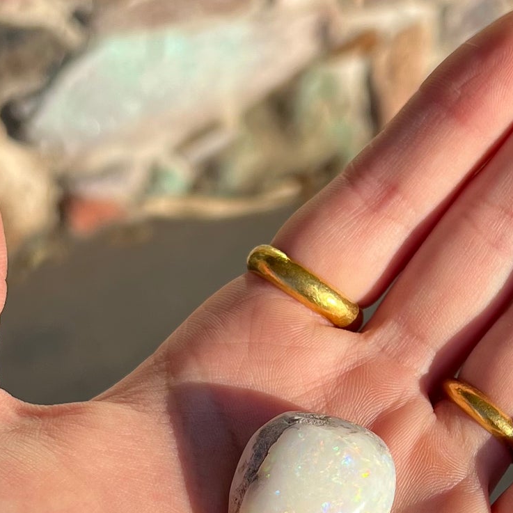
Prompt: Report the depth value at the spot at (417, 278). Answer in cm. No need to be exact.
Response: roughly 28 cm

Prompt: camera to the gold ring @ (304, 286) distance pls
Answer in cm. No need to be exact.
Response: roughly 27 cm

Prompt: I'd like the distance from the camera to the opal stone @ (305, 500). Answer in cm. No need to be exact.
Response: roughly 26 cm

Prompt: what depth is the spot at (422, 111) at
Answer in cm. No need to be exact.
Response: roughly 28 cm

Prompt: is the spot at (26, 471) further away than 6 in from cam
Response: yes

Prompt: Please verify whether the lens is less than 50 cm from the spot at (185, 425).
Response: yes

